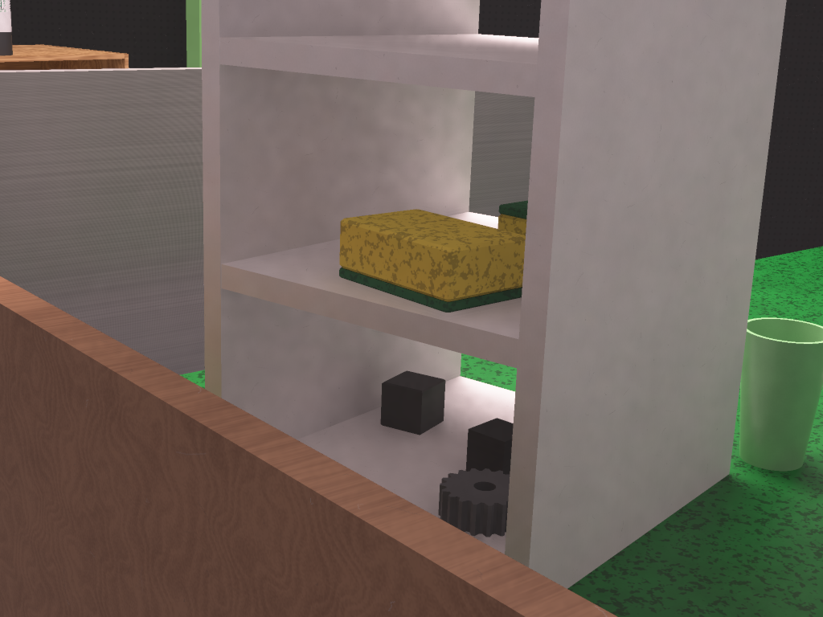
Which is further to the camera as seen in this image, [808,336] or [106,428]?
[808,336]

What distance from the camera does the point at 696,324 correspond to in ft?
2.426

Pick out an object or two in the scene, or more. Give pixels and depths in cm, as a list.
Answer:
- cup (780, 391): 82.6 cm
- block (412, 402): 84.1 cm

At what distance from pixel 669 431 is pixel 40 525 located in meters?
0.386

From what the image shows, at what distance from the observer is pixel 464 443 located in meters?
0.833

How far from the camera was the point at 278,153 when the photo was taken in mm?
757

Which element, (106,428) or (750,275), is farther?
(750,275)

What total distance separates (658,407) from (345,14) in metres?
0.331

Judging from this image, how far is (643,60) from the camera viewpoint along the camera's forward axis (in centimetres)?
61.6

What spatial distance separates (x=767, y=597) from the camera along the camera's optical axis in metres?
0.668

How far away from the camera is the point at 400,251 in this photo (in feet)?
2.188

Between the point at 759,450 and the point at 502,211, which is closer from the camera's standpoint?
the point at 502,211

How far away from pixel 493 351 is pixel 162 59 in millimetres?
3974

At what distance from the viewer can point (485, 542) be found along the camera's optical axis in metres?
0.686

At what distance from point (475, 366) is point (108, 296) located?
383 mm

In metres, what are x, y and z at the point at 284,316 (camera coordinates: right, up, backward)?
(-0.087, -0.005, -0.792)

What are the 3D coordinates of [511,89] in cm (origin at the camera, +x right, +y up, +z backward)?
(5.0, 10.9, -57.8)

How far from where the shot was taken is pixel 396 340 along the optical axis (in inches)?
35.34
